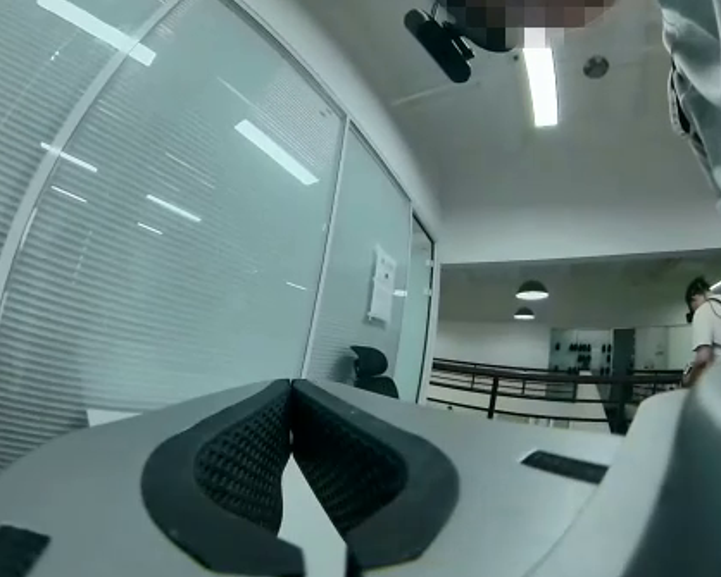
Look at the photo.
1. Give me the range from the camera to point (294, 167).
about 1.11 m
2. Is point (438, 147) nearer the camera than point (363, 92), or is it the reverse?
point (363, 92)
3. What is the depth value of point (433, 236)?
about 3.32 m
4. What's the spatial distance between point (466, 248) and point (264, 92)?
about 3.10 m
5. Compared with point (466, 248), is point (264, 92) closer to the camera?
yes
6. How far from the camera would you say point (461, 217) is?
about 3.56 m
